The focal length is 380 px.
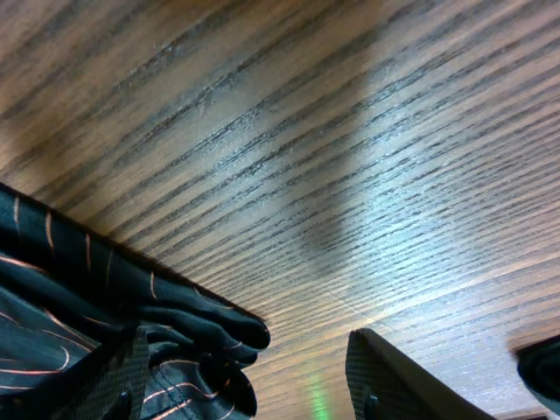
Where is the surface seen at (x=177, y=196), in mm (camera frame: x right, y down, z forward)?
(-21, -3, 77)

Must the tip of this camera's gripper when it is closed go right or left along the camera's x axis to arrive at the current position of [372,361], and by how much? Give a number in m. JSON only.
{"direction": "right", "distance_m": 0.028}

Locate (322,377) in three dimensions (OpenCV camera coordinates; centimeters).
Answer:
(1.8, 7.2, 16.4)

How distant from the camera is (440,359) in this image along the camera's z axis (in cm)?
16.0

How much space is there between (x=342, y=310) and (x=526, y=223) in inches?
2.15

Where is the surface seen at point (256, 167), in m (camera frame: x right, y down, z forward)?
(-0.005, -0.008, 0.073)

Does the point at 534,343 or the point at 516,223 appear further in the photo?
the point at 534,343

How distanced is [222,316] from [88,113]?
0.070m

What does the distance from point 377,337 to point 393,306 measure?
0.037 meters

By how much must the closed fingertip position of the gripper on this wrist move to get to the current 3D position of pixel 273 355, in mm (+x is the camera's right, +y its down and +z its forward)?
(6, 20, 47)

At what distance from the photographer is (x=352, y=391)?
0.093 meters

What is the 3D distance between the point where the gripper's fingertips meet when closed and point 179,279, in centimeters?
2.5

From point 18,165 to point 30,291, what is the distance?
0.120ft

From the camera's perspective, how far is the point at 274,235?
8.9cm

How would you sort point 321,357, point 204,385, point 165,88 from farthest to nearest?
point 321,357 > point 204,385 > point 165,88

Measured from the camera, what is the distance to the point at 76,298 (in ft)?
0.293

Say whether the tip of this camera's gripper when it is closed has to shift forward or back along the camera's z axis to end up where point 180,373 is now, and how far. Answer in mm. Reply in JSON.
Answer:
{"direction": "forward", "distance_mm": 21}

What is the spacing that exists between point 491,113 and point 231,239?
0.190ft

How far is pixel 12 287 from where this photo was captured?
3.25 inches

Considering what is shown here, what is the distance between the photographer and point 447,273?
11.0 centimetres

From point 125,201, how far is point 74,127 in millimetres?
19

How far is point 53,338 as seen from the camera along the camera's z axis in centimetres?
10.8

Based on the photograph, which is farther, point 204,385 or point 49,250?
point 204,385

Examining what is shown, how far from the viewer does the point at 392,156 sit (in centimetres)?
7.5

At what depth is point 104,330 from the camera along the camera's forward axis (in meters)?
0.101

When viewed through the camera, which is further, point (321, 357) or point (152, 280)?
point (321, 357)

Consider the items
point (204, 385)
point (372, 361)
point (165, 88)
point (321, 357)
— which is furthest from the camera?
point (321, 357)
